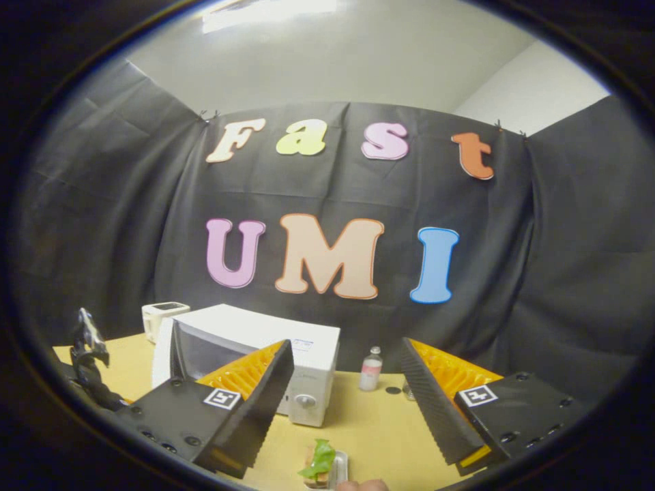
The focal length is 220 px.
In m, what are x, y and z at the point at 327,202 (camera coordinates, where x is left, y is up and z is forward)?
(0.000, 0.178, 0.778)

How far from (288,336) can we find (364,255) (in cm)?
39.2

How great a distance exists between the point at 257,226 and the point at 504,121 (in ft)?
4.97

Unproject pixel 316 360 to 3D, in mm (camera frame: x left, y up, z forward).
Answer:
(26, -258, 379)

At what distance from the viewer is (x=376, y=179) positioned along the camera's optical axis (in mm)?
768

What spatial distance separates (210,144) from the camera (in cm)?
85.8

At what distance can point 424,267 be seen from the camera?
708 mm

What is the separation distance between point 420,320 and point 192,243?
0.97m

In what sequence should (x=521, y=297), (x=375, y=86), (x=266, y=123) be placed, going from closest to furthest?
(x=521, y=297) < (x=266, y=123) < (x=375, y=86)

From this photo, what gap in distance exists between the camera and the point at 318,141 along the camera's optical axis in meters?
0.82

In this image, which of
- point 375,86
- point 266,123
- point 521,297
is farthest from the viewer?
point 375,86

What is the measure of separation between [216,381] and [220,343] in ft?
1.30

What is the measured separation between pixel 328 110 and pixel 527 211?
104.2cm

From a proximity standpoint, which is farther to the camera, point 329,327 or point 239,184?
point 239,184

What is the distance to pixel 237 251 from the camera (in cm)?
79.5

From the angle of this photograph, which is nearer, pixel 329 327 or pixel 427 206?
pixel 329 327

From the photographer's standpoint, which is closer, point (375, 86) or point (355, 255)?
point (355, 255)

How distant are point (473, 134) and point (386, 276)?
0.87m

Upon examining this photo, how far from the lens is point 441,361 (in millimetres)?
98

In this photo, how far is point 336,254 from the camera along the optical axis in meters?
0.74

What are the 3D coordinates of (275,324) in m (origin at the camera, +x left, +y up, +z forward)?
(0.153, -0.258, 0.581)

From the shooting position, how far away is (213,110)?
0.99m

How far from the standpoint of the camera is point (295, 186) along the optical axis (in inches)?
31.47
